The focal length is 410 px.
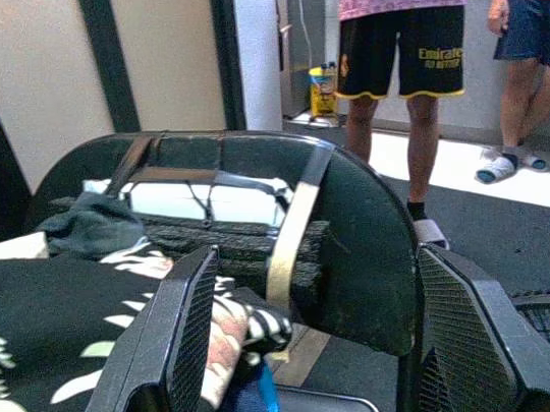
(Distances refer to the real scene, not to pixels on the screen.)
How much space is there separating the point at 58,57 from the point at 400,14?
2.697 feet

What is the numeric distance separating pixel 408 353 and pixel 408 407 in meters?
0.063

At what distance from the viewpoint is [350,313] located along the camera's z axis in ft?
1.202

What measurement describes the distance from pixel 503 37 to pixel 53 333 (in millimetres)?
1761

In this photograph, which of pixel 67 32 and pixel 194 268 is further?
pixel 67 32

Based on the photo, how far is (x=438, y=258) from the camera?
0.329 ft

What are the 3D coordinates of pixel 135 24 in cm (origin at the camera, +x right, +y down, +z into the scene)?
(-27.8, -36.3, 82.5)

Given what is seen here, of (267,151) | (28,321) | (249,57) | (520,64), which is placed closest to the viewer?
(28,321)

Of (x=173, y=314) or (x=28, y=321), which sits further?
(x=28, y=321)

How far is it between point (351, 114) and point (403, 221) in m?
0.974

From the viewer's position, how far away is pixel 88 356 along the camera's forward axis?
16.7 centimetres

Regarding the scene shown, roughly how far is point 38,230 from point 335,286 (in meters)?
0.242

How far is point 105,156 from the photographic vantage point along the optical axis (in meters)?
0.402

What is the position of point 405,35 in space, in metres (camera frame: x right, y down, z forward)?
(0.340, -0.446, 1.080)

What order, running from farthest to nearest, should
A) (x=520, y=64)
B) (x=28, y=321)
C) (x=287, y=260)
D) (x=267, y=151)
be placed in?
(x=520, y=64) > (x=267, y=151) > (x=287, y=260) > (x=28, y=321)

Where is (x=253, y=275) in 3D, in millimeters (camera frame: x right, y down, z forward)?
(-16, 50, 301)

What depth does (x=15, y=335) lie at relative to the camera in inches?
6.47

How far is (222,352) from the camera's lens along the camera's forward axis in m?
0.190

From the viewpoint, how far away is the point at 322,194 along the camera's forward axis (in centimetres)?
34.0

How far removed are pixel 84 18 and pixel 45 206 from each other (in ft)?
1.556

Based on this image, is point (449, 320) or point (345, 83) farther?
point (345, 83)

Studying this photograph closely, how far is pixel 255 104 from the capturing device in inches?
44.74

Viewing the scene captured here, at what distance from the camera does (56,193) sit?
0.423m
